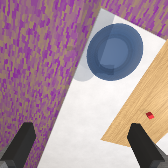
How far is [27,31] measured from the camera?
864 mm

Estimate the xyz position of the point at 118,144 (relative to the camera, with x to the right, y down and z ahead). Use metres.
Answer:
(0.168, 0.300, 0.512)

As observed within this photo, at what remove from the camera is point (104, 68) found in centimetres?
33.1

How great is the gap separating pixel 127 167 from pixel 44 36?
3.683 feet

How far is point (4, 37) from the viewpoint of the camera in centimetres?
87.8

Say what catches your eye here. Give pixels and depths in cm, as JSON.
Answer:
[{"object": "block", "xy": [150, 115], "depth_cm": 40.7}, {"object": "plate", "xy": [115, 51], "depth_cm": 31.0}]

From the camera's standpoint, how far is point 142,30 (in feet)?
0.955

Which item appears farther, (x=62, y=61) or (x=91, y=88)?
(x=62, y=61)

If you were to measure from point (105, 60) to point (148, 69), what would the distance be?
0.482 feet

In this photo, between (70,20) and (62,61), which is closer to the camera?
(70,20)

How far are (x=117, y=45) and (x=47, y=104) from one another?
1111mm

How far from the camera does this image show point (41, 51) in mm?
940

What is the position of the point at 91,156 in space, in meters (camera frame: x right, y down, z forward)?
(0.039, 0.389, 0.552)

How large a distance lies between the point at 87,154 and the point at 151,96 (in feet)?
1.424

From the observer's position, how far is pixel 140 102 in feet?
1.312

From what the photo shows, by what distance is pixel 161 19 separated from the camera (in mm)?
860

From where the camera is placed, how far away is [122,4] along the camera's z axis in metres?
0.805
